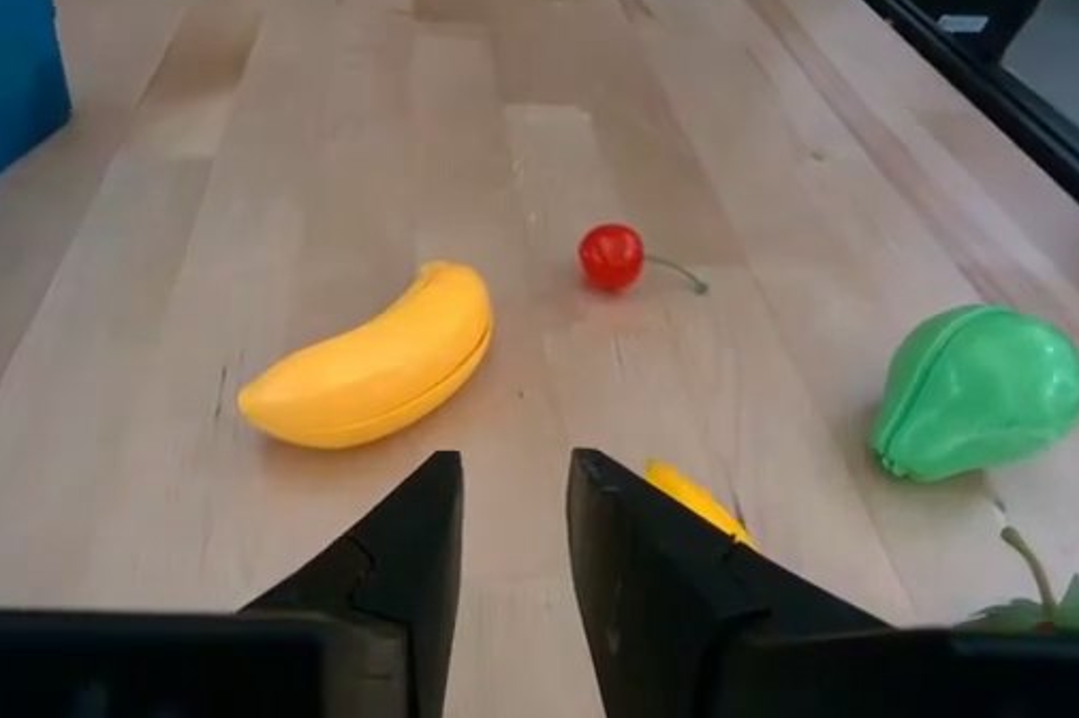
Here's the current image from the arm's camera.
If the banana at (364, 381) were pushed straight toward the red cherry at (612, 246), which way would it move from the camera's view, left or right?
right
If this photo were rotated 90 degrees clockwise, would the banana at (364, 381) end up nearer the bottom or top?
top
